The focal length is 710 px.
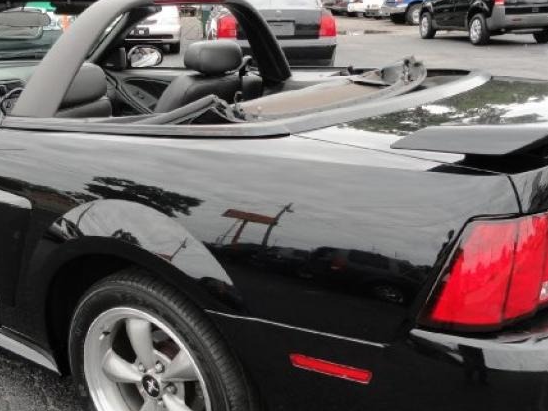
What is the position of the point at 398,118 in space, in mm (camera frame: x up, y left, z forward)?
(238, -342, 2062)

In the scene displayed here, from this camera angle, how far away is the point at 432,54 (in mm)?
15562

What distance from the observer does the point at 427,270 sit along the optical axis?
1587 mm

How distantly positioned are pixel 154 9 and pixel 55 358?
1.43m

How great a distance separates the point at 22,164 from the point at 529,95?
1588mm

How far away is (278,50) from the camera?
3495 millimetres

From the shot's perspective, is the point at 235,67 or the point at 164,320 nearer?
the point at 164,320

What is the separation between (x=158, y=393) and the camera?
6.93ft

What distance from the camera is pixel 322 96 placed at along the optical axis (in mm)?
2552

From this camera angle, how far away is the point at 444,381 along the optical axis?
5.26ft

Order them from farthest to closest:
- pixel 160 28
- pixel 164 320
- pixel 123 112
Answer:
pixel 160 28
pixel 123 112
pixel 164 320

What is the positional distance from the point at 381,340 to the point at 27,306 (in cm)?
126

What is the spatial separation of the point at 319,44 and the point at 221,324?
8.99 meters

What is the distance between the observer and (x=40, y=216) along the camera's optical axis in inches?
84.8

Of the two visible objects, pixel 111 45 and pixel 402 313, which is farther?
pixel 111 45

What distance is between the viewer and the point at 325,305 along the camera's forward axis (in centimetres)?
168

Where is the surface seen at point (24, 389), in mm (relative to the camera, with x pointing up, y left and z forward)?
(-725, 984, 2690)

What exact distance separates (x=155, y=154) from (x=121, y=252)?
0.95 ft

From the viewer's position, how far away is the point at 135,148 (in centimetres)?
204

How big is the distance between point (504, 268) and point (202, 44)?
5.44 feet

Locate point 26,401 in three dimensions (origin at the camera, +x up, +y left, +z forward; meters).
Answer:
(-0.75, 0.95, 2.61)

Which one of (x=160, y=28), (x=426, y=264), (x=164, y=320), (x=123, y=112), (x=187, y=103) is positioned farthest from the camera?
(x=160, y=28)
